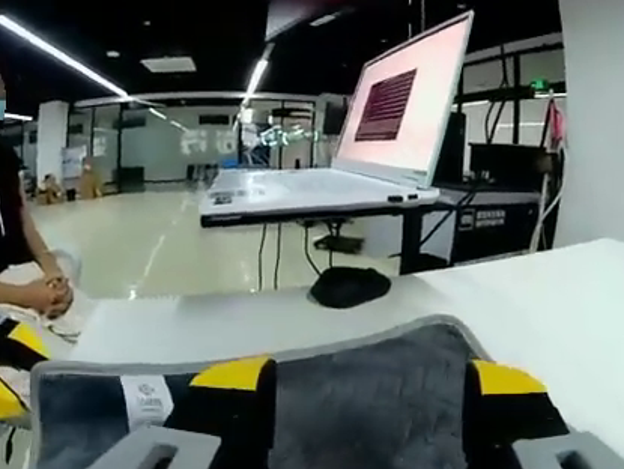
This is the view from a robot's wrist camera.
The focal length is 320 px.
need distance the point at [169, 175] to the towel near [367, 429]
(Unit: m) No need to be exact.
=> Around 6.1 metres
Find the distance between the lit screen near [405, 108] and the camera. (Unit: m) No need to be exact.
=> Around 0.4 metres
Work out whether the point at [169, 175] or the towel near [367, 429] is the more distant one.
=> The point at [169, 175]
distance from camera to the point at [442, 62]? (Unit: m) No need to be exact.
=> Around 0.3 metres
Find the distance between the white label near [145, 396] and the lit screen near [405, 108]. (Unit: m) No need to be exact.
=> Around 0.4 metres
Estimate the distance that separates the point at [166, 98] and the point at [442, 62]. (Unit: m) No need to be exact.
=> Around 6.1 metres
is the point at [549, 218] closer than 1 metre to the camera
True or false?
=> False
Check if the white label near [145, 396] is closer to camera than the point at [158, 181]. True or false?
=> True
